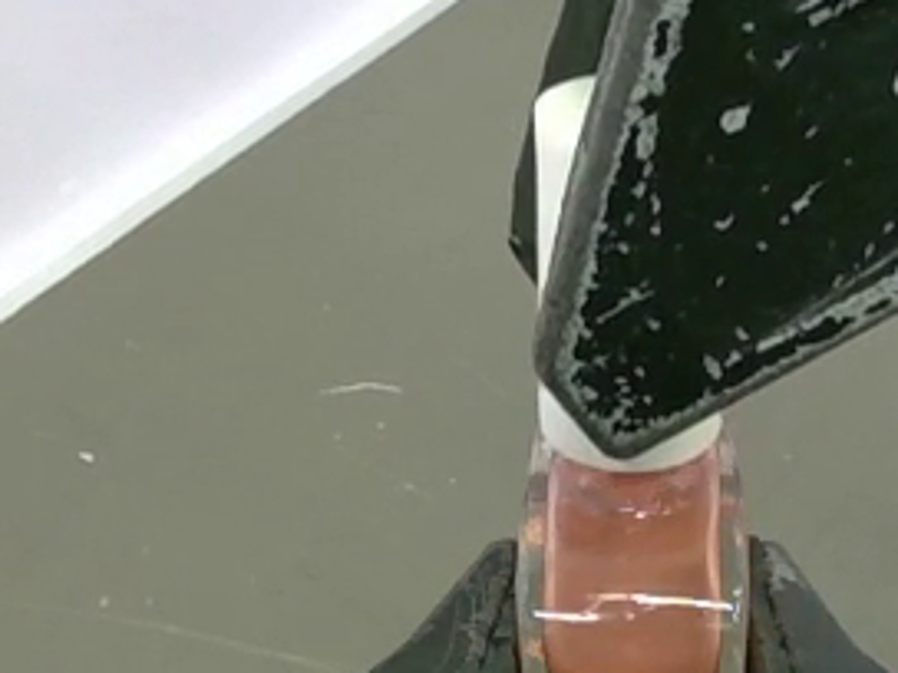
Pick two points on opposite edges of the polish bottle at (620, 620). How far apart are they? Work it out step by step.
Actual size ≈ 2.0 cm
Endpoints: (519, 620), (744, 620)
Size in pixels = 744 − 519 = 225 px
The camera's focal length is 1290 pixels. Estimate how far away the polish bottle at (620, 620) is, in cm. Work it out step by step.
Distance = focal length × actual size / size in pixels = 1290 × 2.0 / 225 = 11.5 cm
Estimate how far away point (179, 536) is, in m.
0.59
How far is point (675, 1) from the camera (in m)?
0.09
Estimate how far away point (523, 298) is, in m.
0.69
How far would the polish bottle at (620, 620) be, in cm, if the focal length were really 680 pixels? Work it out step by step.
Distance = focal length × actual size / size in pixels = 680 × 2.0 / 225 = 6.0 cm
